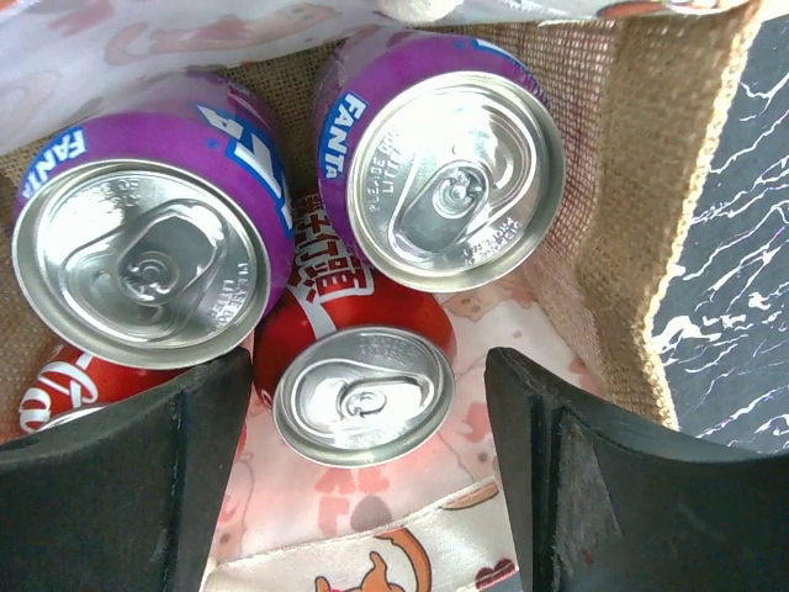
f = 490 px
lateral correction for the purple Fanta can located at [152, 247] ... Left: 4.7 centimeters.
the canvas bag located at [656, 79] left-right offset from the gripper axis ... Right: 5.4 centimeters.
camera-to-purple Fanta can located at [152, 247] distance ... 10.8 centimeters.
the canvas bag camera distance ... 8.4 centimeters.
